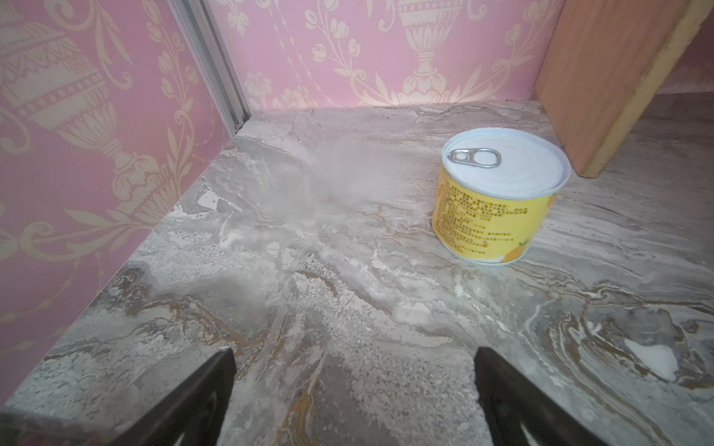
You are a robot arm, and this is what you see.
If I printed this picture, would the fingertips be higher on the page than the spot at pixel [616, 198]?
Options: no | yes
no

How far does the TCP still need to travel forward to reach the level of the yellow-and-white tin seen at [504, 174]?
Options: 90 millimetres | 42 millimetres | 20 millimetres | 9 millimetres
90 millimetres

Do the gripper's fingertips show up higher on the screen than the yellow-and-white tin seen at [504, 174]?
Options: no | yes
no

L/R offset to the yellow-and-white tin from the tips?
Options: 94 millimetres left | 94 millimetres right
94 millimetres right

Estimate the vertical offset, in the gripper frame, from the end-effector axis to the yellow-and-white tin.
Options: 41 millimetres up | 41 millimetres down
41 millimetres up

